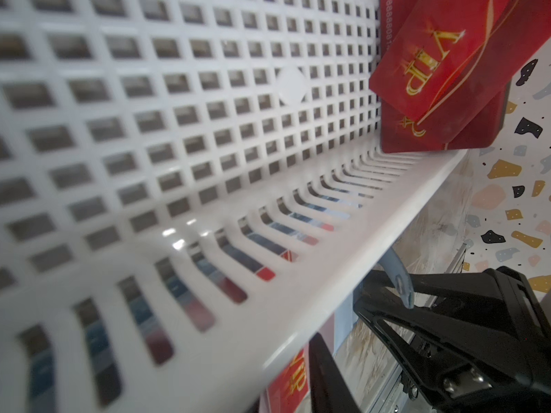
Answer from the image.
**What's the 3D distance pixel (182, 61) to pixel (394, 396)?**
41.2 centimetres

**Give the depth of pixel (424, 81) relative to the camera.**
11.7 centimetres

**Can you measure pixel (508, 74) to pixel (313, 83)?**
9.1 centimetres

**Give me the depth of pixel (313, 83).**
9.8 centimetres

